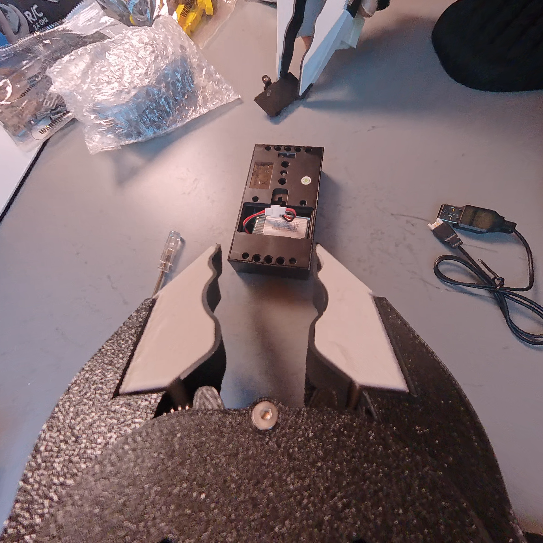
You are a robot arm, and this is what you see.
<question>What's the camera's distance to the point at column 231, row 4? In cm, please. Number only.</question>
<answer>29.4</answer>
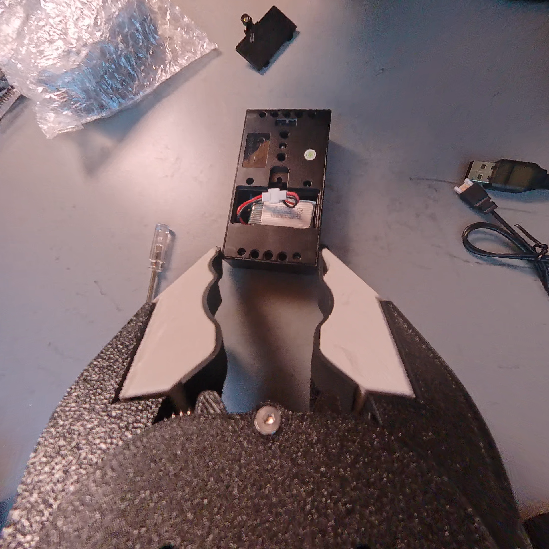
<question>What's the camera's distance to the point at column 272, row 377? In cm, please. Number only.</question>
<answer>14.1</answer>
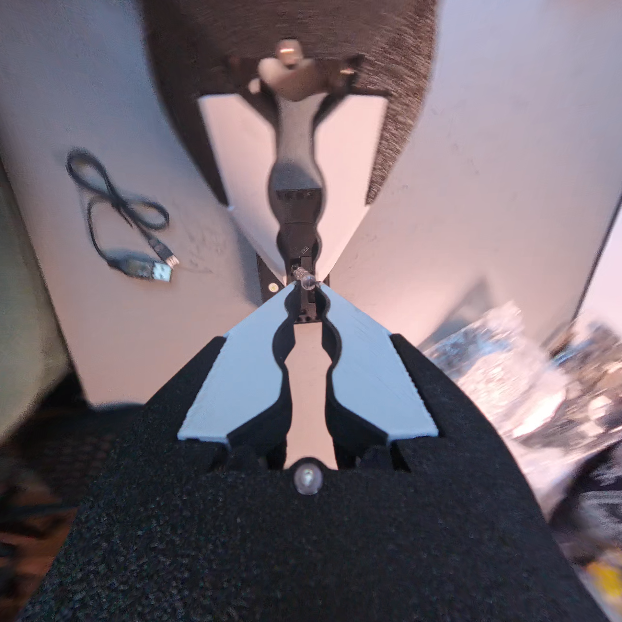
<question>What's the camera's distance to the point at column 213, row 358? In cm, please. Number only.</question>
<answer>8.5</answer>
